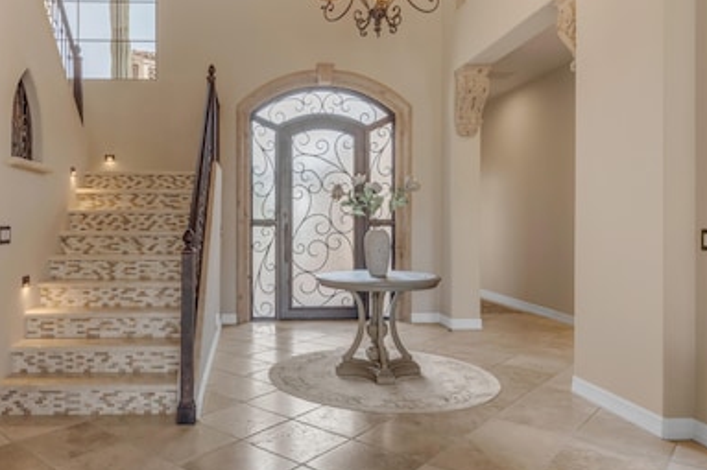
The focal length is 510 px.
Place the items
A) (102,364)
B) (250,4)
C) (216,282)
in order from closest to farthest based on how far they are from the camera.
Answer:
(102,364) < (216,282) < (250,4)

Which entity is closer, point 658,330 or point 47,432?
point 47,432

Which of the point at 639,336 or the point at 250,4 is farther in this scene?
the point at 250,4

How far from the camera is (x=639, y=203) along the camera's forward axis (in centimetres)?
353

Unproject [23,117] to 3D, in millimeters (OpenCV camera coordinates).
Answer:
(-2630, -945, 3679)

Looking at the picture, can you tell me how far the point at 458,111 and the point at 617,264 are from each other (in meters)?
3.09

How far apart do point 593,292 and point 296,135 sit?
153 inches

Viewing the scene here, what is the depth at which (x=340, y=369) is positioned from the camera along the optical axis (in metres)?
4.20

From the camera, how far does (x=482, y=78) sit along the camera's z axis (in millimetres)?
6219

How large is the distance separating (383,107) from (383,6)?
110 inches

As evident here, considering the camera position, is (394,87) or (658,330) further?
(394,87)

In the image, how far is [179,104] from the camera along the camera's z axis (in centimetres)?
594

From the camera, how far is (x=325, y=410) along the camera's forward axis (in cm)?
340

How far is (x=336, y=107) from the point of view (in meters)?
6.61

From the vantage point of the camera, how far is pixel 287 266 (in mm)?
6463

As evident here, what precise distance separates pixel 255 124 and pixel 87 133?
2020 mm

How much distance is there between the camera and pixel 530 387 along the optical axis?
4.19m

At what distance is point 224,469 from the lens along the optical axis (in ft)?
8.19

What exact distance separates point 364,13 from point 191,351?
16.5ft

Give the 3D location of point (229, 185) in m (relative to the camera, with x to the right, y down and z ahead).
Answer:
(-1.52, -0.60, 5.99)

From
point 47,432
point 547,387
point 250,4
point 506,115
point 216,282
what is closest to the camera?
point 47,432

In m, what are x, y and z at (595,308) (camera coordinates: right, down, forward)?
(1.63, 0.52, 3.93)

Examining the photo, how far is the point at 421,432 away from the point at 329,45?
478cm
